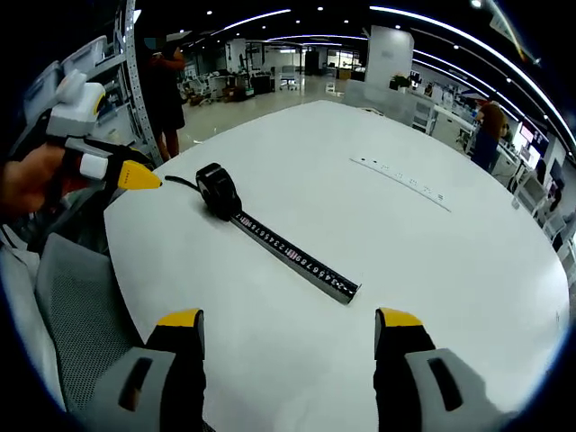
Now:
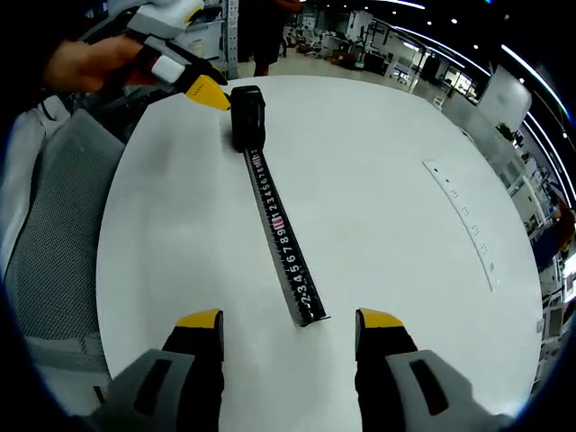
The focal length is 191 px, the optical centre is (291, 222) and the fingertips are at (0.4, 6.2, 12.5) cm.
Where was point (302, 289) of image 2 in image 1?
[334, 281]
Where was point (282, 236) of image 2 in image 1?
[300, 260]
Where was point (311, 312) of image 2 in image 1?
[349, 290]
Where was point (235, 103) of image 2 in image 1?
[207, 185]
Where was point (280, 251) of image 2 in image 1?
[306, 269]
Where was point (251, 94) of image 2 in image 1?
[216, 173]
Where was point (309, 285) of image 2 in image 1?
[336, 277]
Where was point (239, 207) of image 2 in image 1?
[257, 259]
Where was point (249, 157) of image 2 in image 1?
[238, 221]
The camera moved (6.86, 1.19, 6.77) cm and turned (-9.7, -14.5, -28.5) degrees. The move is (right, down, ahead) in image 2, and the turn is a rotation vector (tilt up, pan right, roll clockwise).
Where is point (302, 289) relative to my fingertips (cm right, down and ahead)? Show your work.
Match in image 1: (334, 281)
Lens distortion: small
Corrected for the turn = (334, 281) rotated by (9.7, 14.5, 28.5) degrees = (356, 276)
Shift in x = 356 - 302 = 54 px
Pixels from centre = 356 - 291 = 65 px
Depth = (focal length · move right - pixels from centre · move ahead) / shift = (191 · 6.86 - 65 · 6.77) / 54 = (1310.26 - 440.05) / 54 = 870.21 / 54 = 16.1 cm
Right of the camera ≈ 1.0 cm
Down from the camera ≈ 5.9 cm
Offset = (right, down, depth) - fingertips = (1.0, 5.9, 16.1) - (0.4, 6.2, 12.5) = (0.6, -0.3, 3.6) cm
Between the fingers? no
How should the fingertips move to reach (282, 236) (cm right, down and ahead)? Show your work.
Match in image 1: (300, 260)
Lens distortion: small
Corrected for the turn = (300, 260) rotated by (9.7, 14.5, 28.5) degrees = (336, 241)
Shift in x = 336 - 282 = 54 px
Pixels from centre = 336 - 291 = 45 px
Depth = (focal length · move right - pixels from centre · move ahead) / shift = (191 · 6.86 - 45 · 6.77) / 54 = (1310.26 - 304.65) / 54 = 1005.61 / 54 = 18.6 cm
Right of the camera = (x - centre x) · depth / focal length = (282 - 291) · 18.6 / 191 = -0.9 cm
Down from the camera = (y - centre y) · depth / focal length = (236 - 222) · 18.6 / 191 = 1.4 cm
Offset = (right, down, depth) - fingertips = (-0.9, 1.4, 18.6) - (0.4, 6.2, 12.5) = (-1.3, -4.8, 6.1) cm
Between the fingers? no
